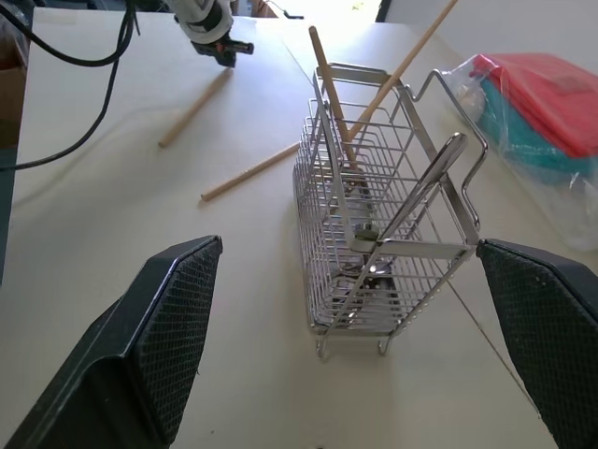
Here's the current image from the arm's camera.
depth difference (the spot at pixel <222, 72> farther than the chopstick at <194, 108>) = 7.3 centimeters
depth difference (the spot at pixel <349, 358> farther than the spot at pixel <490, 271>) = 20.8 centimeters
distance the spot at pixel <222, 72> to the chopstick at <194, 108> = 10.9 centimeters
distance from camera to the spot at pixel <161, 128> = 44.9 centimeters
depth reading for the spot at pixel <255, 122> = 49.1 centimeters
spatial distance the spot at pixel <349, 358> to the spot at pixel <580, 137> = 44.1 centimeters
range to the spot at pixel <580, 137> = 48.3 centimeters
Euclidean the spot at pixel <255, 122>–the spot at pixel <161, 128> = 12.0 centimeters
